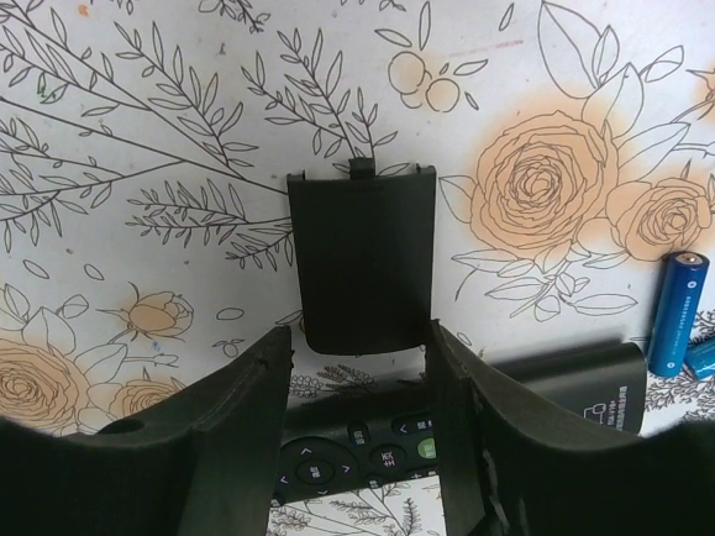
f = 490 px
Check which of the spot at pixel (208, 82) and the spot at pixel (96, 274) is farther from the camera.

the spot at pixel (96, 274)

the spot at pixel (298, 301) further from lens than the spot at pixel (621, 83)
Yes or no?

yes

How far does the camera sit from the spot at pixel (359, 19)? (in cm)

10.9 cm

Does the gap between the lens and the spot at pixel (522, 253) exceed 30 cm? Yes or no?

no

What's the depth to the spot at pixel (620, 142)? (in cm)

12.7 cm

